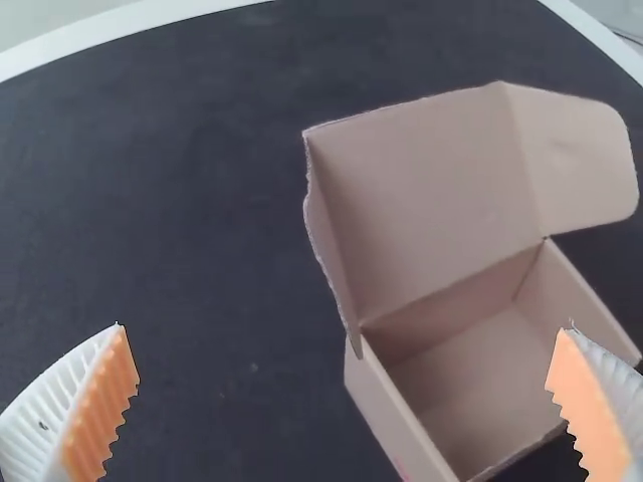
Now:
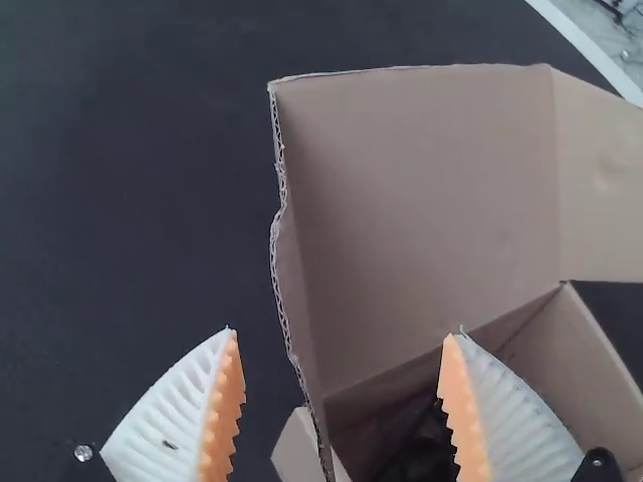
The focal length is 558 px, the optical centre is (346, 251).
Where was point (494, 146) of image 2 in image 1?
[466, 148]
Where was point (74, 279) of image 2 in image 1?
[195, 280]
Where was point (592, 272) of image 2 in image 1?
[562, 227]
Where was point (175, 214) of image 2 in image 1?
[267, 227]
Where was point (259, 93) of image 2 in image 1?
hidden
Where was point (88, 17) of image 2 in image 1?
[170, 80]
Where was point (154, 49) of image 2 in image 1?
[232, 102]
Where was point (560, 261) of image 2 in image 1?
[538, 223]
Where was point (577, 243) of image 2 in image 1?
[548, 208]
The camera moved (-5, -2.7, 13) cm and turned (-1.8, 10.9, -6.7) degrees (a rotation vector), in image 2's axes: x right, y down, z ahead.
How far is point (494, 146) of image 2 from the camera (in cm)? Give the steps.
Match in image 1: (466, 148)
Lens distortion: too large to triangulate
Depth ≈ 24.8 cm
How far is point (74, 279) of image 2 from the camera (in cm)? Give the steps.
Match in image 1: (195, 280)
Lens distortion: too large to triangulate
Depth ≈ 31.7 cm
